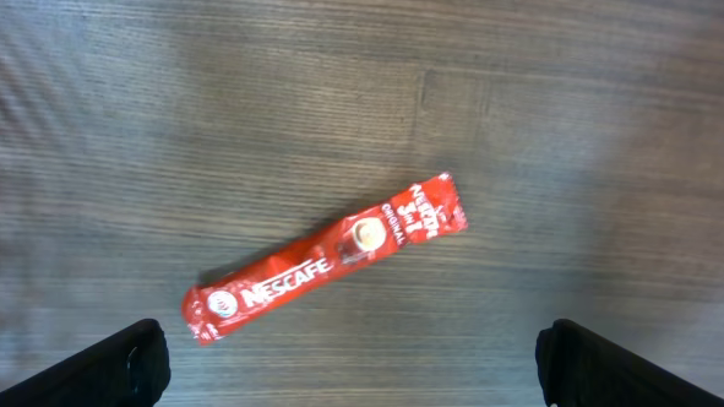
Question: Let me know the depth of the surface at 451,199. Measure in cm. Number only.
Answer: 20.5

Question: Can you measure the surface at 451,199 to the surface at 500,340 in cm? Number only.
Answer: 9.9

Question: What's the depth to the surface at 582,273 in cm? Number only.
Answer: 24.1

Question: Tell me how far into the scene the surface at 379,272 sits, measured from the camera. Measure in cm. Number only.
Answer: 22.2

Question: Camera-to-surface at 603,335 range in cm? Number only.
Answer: 25.1

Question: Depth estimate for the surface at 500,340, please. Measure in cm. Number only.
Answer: 24.1

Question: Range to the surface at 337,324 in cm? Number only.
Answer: 22.5

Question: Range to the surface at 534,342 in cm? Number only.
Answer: 24.5

